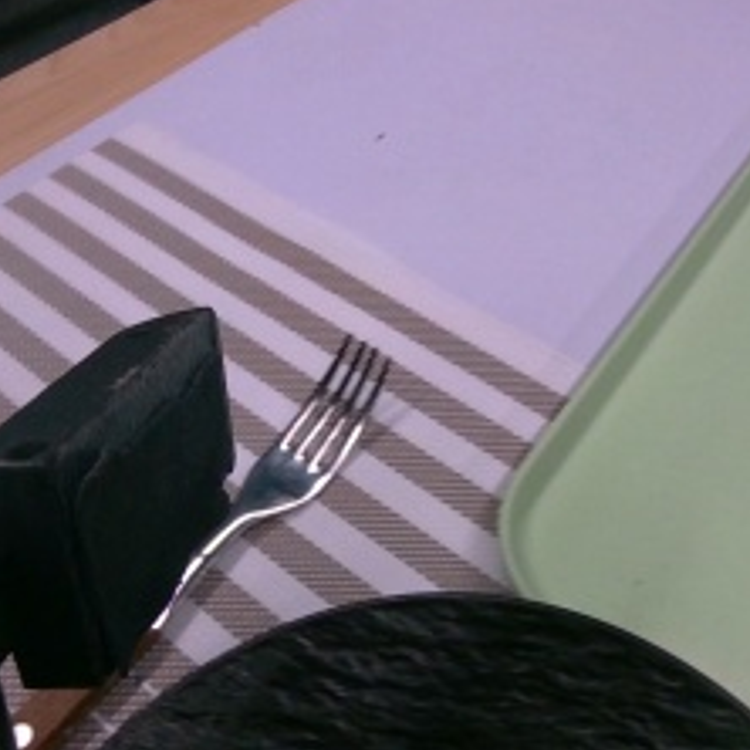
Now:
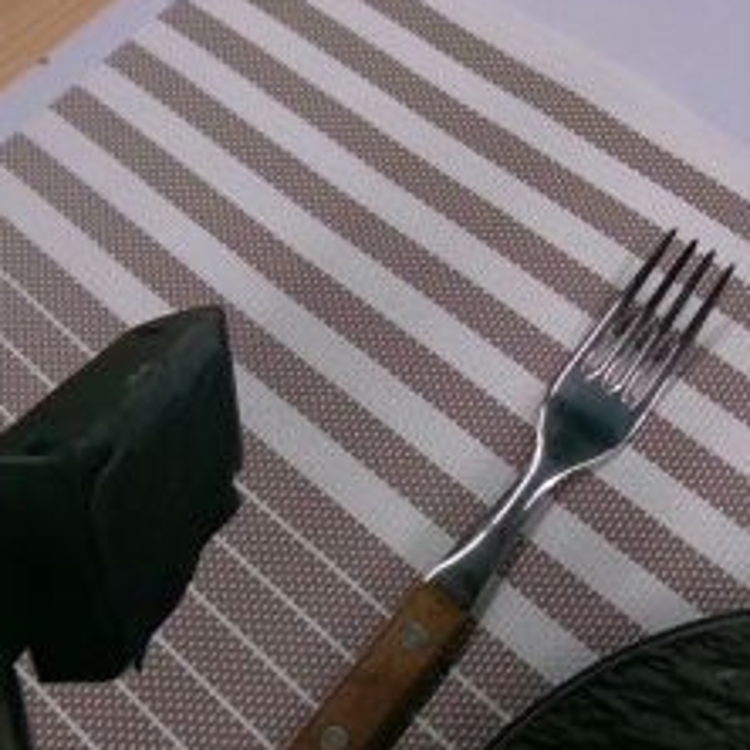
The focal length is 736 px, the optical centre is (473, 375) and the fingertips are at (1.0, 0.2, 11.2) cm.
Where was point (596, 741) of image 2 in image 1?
[230, 712]
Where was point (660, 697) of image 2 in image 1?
[286, 674]
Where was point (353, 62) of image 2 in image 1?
[149, 234]
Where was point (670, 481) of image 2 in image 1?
[346, 527]
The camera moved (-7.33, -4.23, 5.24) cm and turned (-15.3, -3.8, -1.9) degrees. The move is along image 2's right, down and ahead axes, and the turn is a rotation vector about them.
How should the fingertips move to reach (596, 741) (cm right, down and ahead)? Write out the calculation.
Same point in image 1: (230, 712)
Lens distortion: small
Corrected for the turn = (230, 712) rotated by (15.3, 3.8, 1.9) degrees = (293, 485)
Parallax in x = 293 - 596 = -303 px
Pixels from centre = 293 - 473 = -180 px
Depth = (focal length * move right - pixels from centre * move ahead) / parallax = (736 * (-7.33) - (-180) * 5.24) / (-303) = (-5394.88 - (-943.2)) / (-303) = -4451.68 / (-303) = 14.7 cm
Right of the camera = (x - centre x) * depth / focal length = (596 - 473) * 14.7 / 736 = 2.5 cm
Down from the camera = (y - centre y) * depth / focal length = (741 - 375) * 14.7 / 736 = 7.3 cm
From the fingertips = (right, down, depth) - fingertips = (2.5, 7.3, 14.7) - (1.0, 0.2, 11.2) = (1.5, 7.1, 3.5) cm
Between the fingers? no
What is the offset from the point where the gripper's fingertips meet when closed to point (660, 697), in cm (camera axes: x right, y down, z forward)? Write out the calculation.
Same point in image 1: (286, 674)
Lens distortion: small
Corrected for the turn = (286, 674) rotated by (15.3, 3.8, 1.9) degrees = (342, 455)
Parallax in x = 342 - 660 = -318 px
Pixels from centre = 342 - 473 = -131 px
Depth = (focal length * move right - pixels from centre * move ahead) / parallax = (736 * (-7.33) - (-131) * 5.24) / (-318) = (-5394.88 - (-686.44)) / (-318) = -4708.44 / (-318) = 14.8 cm
Right of the camera = (x - centre x) * depth / focal length = (660 - 473) * 14.8 / 736 = 3.8 cm
Down from the camera = (y - centre y) * depth / focal length = (697 - 375) * 14.8 / 736 = 6.5 cm
From the fingertips = (right, down, depth) - fingertips = (3.8, 6.5, 14.8) - (1.0, 0.2, 11.2) = (2.8, 6.3, 3.6) cm
Between the fingers? no
